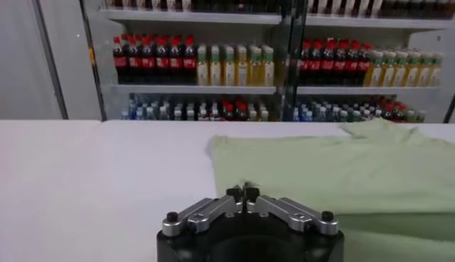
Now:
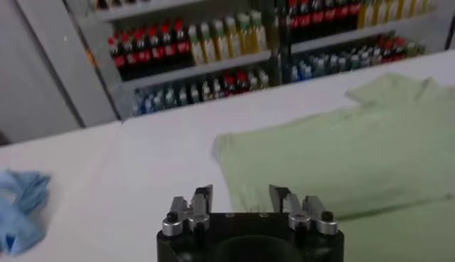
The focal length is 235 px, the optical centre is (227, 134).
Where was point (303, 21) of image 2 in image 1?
[313, 65]
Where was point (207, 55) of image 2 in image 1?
[211, 76]
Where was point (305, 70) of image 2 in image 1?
[306, 113]
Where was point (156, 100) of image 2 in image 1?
[149, 109]
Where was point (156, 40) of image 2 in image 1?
[163, 50]
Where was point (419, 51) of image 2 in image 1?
[418, 120]
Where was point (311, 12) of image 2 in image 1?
[322, 59]
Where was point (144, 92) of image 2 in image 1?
[139, 99]
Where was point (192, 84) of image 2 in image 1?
[190, 102]
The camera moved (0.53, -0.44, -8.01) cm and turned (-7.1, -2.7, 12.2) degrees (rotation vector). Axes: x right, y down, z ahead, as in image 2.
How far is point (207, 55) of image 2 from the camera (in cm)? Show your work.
Same point in image 1: (211, 76)
Lens distortion: small
With the camera's turn undone = (211, 76) rotated by (7.1, 2.7, -12.2) degrees = (206, 48)
Shift in y = 48 − 55 = -7 px, too small to triangulate
Estimated depth ≈ 131.2 cm
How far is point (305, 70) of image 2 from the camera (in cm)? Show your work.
Same point in image 1: (306, 113)
Lens distortion: small
With the camera's turn undone = (306, 113) rotated by (7.1, 2.7, -12.2) degrees = (311, 64)
Shift in x = 311 − 305 = 6 px, too small to triangulate
Estimated depth ≈ 143.0 cm
